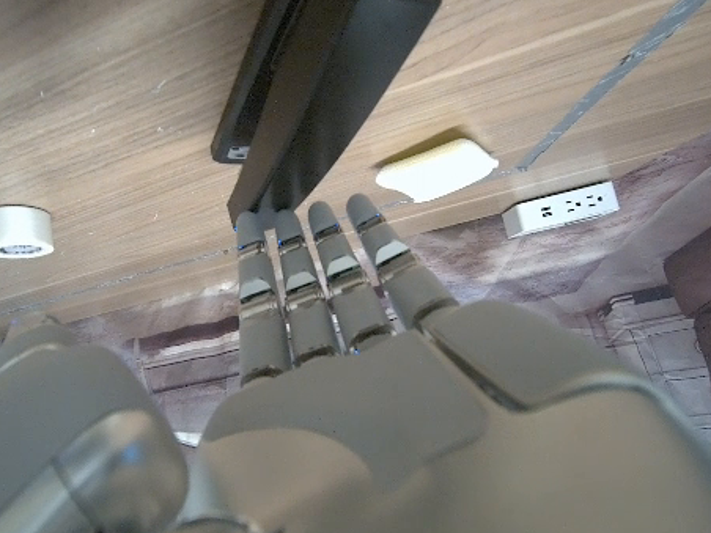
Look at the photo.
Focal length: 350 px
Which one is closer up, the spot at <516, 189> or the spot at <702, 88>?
spot at <702, 88>

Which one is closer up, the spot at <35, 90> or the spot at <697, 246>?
spot at <35, 90>

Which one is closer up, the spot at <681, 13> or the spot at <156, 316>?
spot at <681, 13>

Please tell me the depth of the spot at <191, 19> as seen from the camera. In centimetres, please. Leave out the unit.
12.6

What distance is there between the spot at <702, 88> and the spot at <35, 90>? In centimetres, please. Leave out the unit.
46.9

